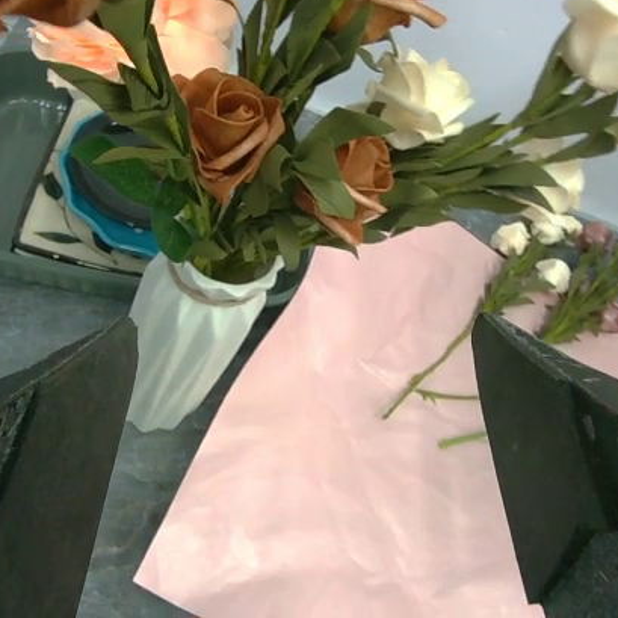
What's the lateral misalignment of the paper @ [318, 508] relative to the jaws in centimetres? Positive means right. 0.8
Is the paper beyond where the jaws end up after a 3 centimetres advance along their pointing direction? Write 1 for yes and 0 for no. 1
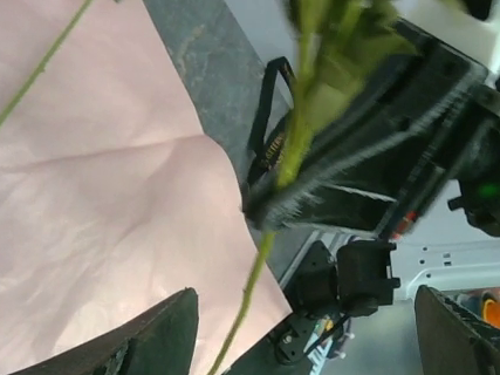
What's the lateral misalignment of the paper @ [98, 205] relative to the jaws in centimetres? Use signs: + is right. -20.1
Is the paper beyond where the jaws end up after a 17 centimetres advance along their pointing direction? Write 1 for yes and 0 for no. 1
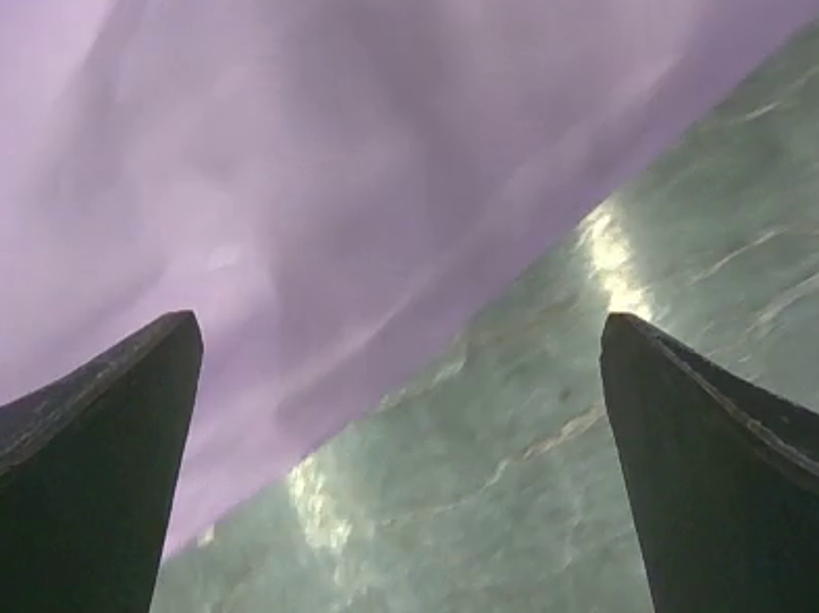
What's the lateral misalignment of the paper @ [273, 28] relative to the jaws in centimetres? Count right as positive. -3.9
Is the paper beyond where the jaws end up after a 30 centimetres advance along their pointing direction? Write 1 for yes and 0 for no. 0
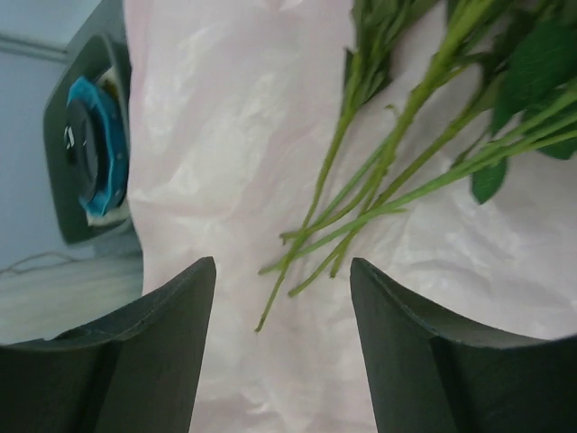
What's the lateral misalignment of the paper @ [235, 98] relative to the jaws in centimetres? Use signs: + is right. -4.5
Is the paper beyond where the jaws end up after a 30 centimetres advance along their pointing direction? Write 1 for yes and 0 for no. 0
